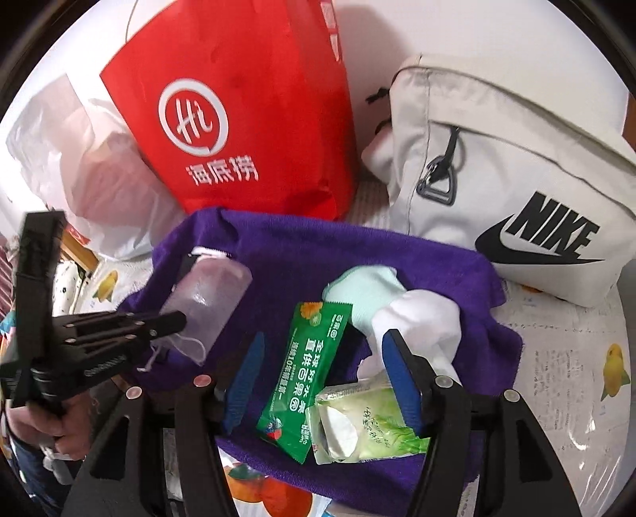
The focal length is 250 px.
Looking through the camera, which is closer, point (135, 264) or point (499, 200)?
point (499, 200)

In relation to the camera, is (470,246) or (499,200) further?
(470,246)

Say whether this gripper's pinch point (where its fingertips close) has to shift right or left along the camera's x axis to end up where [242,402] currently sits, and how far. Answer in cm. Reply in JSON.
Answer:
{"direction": "left", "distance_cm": 3.1}

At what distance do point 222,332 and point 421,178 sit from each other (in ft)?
0.735

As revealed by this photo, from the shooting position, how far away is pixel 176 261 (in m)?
0.256

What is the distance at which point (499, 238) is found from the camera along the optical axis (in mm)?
156

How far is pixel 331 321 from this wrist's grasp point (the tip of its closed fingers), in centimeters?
5.3

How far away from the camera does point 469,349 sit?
0.468 feet

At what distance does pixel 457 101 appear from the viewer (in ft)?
0.423

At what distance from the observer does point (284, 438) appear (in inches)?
5.71

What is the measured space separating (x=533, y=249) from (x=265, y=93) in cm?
23.9

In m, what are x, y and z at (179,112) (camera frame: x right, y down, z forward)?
(-0.129, -0.142, 0.157)

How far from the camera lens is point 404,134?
0.176m

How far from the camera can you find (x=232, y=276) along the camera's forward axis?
0.736 ft

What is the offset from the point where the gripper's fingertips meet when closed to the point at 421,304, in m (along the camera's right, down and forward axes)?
(0.063, -0.015, 0.020)

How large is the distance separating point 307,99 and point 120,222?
0.286 m

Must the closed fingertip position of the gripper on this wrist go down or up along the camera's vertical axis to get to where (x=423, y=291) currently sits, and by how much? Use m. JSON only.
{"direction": "up", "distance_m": 0.022}

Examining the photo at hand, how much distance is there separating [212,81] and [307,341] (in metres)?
0.218

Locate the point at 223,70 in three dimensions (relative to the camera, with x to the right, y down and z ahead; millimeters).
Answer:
(-73, -146, 123)

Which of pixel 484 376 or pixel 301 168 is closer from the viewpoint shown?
pixel 484 376

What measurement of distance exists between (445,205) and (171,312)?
0.797ft

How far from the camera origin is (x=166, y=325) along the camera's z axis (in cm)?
16.7

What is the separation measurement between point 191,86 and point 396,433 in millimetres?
287

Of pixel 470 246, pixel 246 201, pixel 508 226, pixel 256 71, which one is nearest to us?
pixel 256 71

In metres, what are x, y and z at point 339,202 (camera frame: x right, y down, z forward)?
(0.016, -0.067, 0.233)

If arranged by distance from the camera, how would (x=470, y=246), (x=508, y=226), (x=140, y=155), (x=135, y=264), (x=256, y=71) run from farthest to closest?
(x=135, y=264)
(x=140, y=155)
(x=470, y=246)
(x=508, y=226)
(x=256, y=71)

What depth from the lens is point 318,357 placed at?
0.557ft
